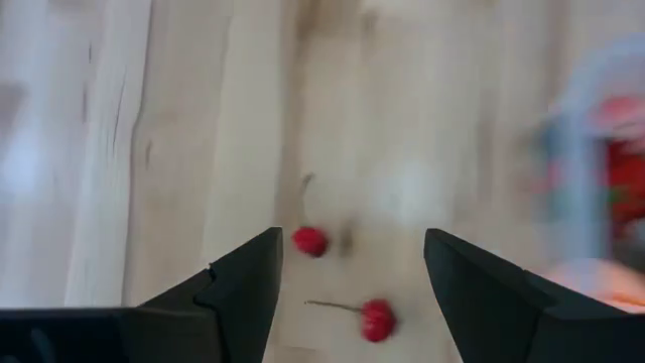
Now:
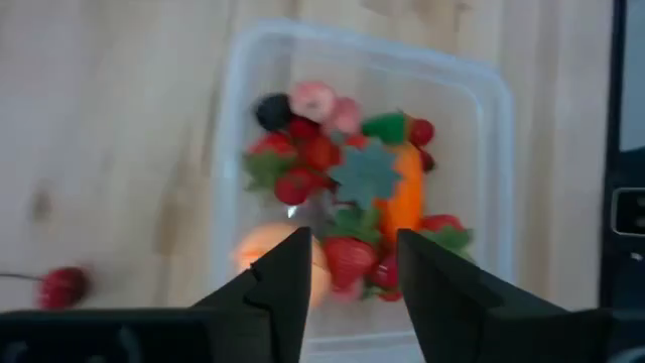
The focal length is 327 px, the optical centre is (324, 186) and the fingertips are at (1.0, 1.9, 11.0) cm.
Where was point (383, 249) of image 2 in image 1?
out of view
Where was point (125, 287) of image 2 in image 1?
[422, 318]
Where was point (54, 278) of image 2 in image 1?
[369, 310]
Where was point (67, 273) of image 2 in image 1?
[377, 304]
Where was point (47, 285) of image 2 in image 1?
[367, 317]
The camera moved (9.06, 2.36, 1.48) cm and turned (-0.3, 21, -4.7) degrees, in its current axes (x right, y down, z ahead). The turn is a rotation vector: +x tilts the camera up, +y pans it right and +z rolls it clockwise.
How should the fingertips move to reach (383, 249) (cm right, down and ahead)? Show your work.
In image 1: out of view, so can't triangulate
Depth by eye ≈ 21.3 cm
Right of the camera = (x − centre x) × depth / focal length = (383 − 324) × 21.3 / 327 = 3.8 cm
Down from the camera = (y − centre y) × depth / focal length = (249 − 186) × 21.3 / 327 = 4.1 cm
From the fingertips = (right, down, depth) − fingertips = (3.8, 4.1, 21.3) − (1.0, 1.9, 11.0) = (2.8, 2.2, 10.3) cm
Between the fingers? no
